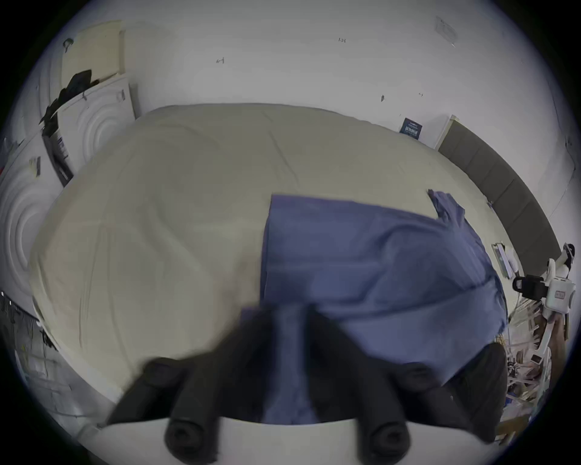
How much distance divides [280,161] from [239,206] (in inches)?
6.15

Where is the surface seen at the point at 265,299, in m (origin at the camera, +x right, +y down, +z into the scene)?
(-0.029, 0.076, 0.187)

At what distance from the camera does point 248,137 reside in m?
0.41

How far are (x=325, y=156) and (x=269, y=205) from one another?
0.23 metres

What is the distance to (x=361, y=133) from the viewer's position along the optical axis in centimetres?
60.3

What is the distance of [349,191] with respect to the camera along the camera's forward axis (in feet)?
1.06

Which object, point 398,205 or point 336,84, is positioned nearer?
point 398,205

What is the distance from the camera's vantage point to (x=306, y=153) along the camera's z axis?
39.4cm

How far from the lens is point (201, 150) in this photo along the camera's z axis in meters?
0.35

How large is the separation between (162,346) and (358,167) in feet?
1.66

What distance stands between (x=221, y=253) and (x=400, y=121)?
51.39 inches

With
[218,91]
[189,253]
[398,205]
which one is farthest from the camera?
[218,91]

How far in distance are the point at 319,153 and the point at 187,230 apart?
35.0cm

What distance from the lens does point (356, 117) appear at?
857 mm

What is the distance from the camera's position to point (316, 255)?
22.4cm

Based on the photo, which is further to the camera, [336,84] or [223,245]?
[336,84]

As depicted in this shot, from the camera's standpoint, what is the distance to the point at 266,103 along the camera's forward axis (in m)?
0.73

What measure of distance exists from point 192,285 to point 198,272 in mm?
19

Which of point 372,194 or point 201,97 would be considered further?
point 201,97

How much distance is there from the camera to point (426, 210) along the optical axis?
34.6 cm

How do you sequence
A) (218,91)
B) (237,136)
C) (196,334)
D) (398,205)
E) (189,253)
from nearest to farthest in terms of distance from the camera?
(196,334) < (189,253) < (398,205) < (237,136) < (218,91)

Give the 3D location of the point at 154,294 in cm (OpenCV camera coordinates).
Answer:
(-17.1, 7.7, 16.2)

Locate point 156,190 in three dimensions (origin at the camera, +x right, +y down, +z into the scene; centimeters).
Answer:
(-25.6, -8.1, 25.8)
